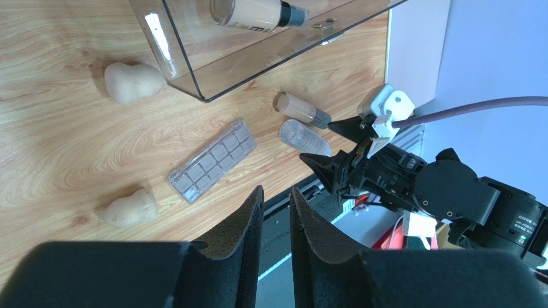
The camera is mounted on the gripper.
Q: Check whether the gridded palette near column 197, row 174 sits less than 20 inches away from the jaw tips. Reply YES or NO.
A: YES
